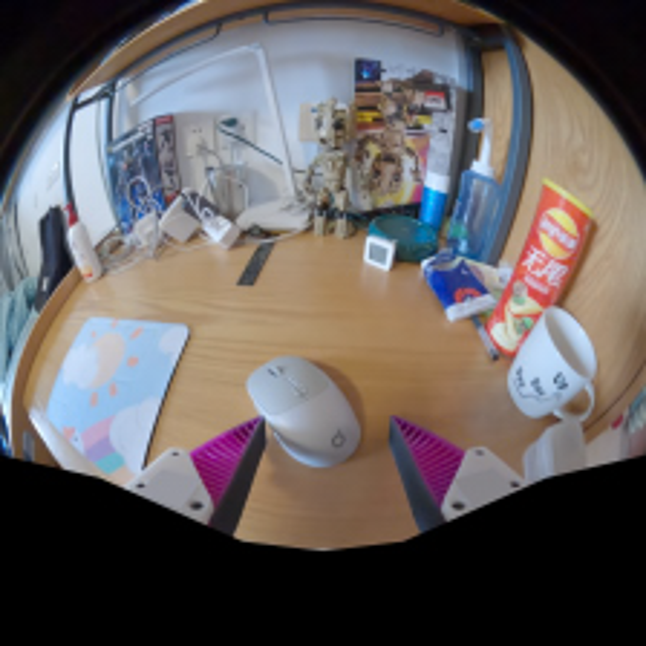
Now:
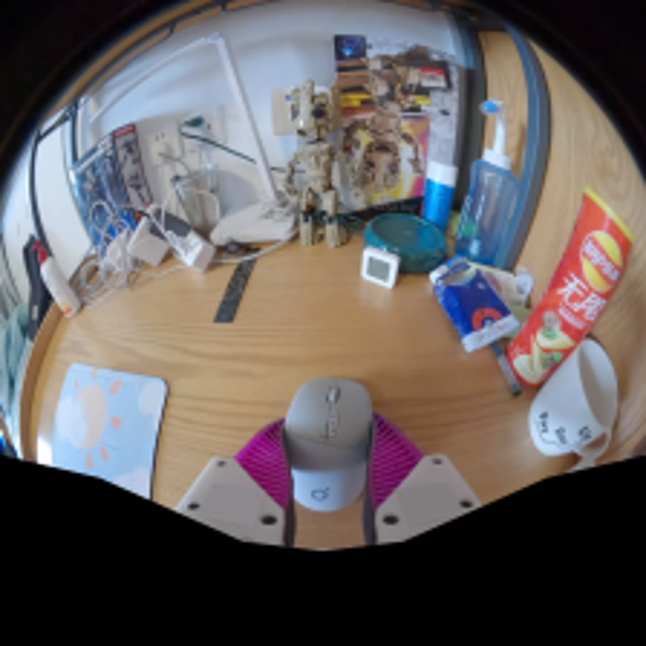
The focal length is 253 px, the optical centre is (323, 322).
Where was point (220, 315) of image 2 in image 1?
[243, 280]
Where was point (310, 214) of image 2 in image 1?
[324, 210]
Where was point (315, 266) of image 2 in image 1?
[325, 251]
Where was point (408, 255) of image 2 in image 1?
[404, 246]
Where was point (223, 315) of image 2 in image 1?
[245, 280]
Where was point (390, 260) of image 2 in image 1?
[388, 246]
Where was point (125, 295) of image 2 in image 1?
[150, 265]
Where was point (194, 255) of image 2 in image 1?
[223, 232]
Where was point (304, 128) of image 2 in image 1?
[325, 137]
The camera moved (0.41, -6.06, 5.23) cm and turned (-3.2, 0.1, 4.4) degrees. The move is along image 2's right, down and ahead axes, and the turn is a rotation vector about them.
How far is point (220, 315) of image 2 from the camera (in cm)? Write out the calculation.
Same point in image 1: (243, 280)
Lens distortion: small
Without the rotation = (243, 280) rotated by (3.2, -0.1, -4.4) degrees = (238, 272)
Parallax in y = 272 - 315 = -43 px
Pixels from centre = 272 - 322 = -50 px
Depth = (focal length * move down - pixels from centre * move ahead) / parallax = (253 * (-6.06) - (-50) * 5.23) / (-43) = (-1533.18 - (-261.5)) / (-43) = -1271.68 / (-43) = 29.6 cm
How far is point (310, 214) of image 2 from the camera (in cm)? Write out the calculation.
Same point in image 1: (324, 210)
Lens distortion: too large to triangulate
Depth ≈ 35.1 cm
